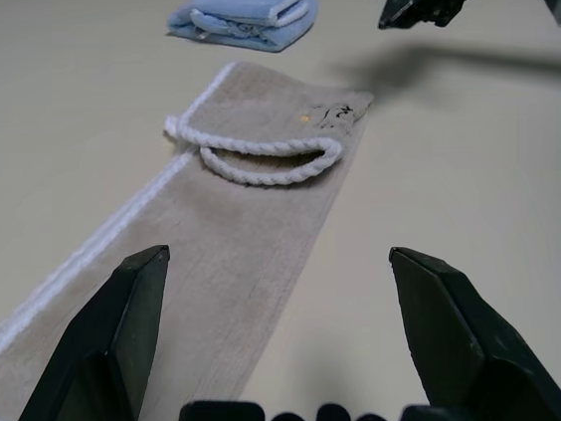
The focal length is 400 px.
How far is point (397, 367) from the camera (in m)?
0.178
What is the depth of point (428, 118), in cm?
33.3
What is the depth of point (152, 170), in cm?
30.2
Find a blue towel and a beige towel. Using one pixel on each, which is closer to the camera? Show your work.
Blue towel: pixel (261, 18), depth ≈ 44.3 cm
Beige towel: pixel (239, 239), depth ≈ 23.9 cm
Comparison: 23.9 < 44.3
Closer to the camera: beige towel
